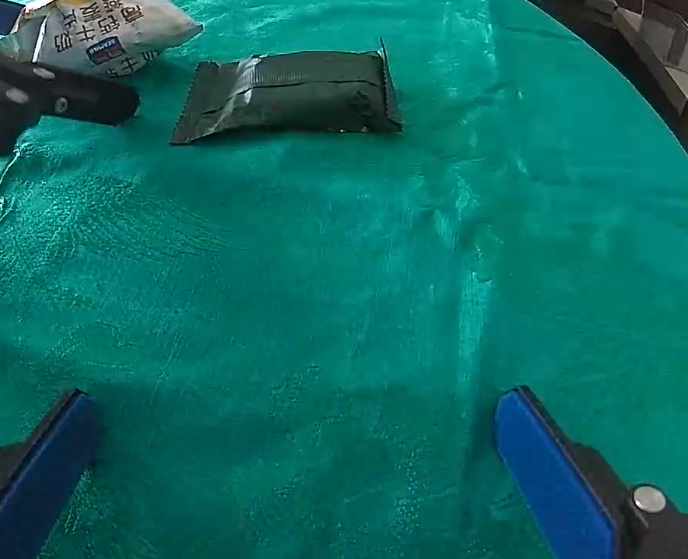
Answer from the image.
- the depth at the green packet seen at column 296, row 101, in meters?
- roughly 0.164 m
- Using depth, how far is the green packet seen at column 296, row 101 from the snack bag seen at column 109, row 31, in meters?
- roughly 0.092 m
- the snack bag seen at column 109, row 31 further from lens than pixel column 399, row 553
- yes
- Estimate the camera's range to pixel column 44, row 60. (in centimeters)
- roughly 16.2 cm
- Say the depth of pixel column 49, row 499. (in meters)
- roughly 0.074 m
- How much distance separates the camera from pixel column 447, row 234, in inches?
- roughly 5.8 in
